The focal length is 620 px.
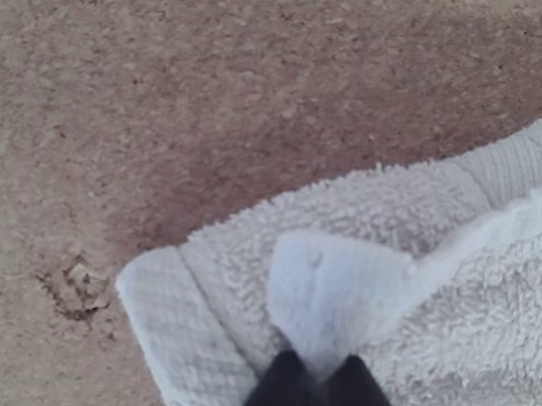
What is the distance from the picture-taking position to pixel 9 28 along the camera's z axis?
0.11 metres

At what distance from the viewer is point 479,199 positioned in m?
0.12

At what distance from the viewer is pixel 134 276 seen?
11.2 cm

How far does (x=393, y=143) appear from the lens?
4.82 inches

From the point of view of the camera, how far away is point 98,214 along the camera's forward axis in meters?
0.12

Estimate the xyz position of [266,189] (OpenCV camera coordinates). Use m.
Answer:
(-0.001, -0.003, 0.120)

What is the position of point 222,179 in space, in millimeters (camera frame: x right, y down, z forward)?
(-9, -5, 119)

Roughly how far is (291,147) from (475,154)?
0.04 meters

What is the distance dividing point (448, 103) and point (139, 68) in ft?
0.21

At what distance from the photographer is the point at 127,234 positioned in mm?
117

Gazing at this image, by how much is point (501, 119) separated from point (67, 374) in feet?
0.35

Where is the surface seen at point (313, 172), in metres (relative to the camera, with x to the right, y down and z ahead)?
(0.008, -0.006, 0.121)

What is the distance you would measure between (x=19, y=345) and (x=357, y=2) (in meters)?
0.10

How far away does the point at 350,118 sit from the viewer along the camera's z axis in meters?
0.12

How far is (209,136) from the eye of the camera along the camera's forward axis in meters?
0.12

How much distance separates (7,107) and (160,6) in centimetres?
3.6

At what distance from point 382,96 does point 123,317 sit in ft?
0.23

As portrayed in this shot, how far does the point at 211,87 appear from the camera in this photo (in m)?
0.12
